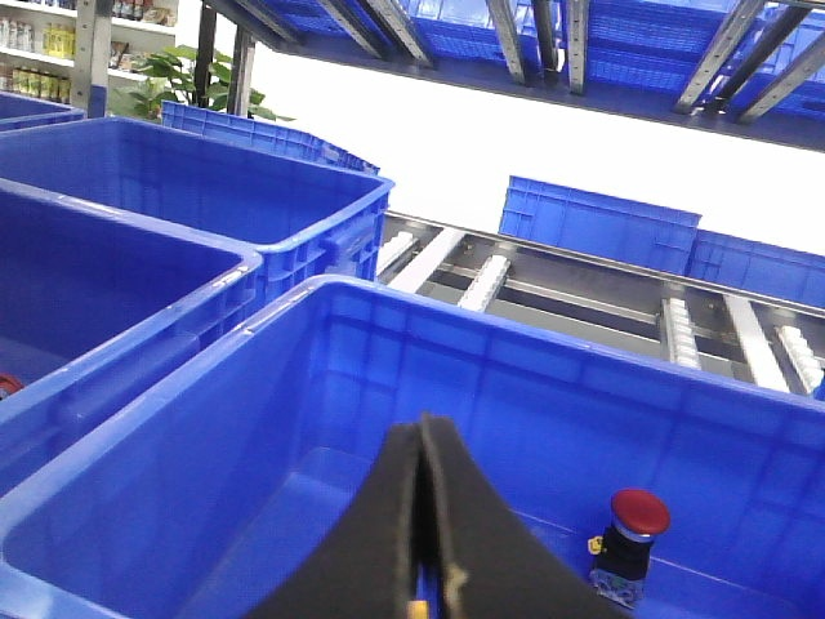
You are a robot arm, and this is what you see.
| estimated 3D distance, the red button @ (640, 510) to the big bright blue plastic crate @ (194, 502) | 274 mm |
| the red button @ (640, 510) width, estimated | 35 mm |
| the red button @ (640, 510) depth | 408 mm |
